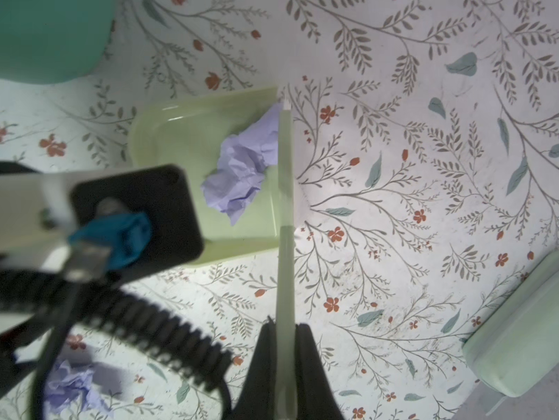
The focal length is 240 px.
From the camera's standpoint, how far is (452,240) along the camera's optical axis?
9.84 inches

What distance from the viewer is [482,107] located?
0.215 meters

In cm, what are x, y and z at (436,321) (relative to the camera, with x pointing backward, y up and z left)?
(-27.8, -12.6, -19.0)

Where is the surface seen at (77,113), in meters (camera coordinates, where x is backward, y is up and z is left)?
(-0.180, 0.068, 0.152)

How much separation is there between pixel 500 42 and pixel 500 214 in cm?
15.9

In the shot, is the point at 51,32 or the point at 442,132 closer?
the point at 51,32

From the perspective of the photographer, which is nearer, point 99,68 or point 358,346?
point 99,68

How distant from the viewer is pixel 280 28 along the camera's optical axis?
0.179m

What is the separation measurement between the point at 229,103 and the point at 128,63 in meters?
0.076

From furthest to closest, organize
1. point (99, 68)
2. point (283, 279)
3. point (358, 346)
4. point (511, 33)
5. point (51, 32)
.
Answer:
point (358, 346) → point (511, 33) → point (99, 68) → point (51, 32) → point (283, 279)

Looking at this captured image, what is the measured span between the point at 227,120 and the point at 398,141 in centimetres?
15.5

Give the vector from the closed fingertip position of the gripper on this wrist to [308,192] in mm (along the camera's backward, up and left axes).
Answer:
(-122, 64, -25)

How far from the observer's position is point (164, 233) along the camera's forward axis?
0.272 feet

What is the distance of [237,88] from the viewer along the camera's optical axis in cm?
18.8

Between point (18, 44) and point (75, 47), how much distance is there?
0.037 m

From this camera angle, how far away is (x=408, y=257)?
0.818ft

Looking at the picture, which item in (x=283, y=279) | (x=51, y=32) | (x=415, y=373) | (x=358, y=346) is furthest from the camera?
(x=415, y=373)

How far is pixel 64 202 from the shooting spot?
0.071 metres

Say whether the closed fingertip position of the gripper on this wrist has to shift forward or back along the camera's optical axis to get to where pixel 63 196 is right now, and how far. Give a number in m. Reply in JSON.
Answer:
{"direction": "back", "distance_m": 0.024}

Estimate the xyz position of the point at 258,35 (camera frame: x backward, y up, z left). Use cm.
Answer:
(-17.9, 12.6, 1.6)

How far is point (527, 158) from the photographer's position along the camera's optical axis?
235mm

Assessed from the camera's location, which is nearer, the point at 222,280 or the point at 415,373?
the point at 222,280

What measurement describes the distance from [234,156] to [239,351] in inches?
7.69

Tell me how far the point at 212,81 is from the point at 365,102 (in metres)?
0.129

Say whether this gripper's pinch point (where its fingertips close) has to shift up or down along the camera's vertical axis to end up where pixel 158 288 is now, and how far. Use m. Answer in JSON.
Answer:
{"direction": "down", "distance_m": 0.020}

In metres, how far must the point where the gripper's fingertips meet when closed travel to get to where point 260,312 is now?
0.160

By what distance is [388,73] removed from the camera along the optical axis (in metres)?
0.197
